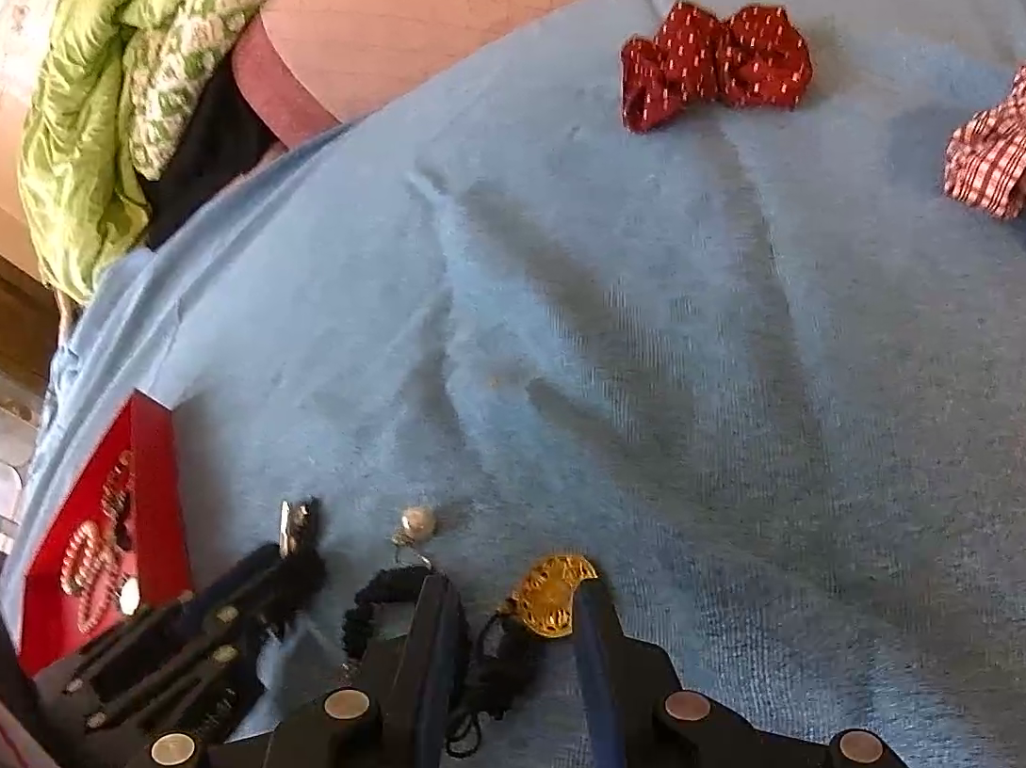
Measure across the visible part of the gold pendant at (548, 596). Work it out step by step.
Physical span ≈ 2.4 cm
Edges: (532, 632), (568, 554)
Apparent span = √((568 - 532)² + (632 - 554)²) = 86 px
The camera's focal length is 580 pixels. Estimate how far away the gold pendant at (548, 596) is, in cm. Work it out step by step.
Depth = focal length × physical span / apparent span = 580 × 2.4 / 86 = 16.2 cm
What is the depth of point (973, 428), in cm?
11.0
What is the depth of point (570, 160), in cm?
25.0
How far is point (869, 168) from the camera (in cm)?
15.7
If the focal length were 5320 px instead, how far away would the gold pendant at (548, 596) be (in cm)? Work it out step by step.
Depth = focal length × physical span / apparent span = 5320 × 2.4 / 86 = 148.5 cm
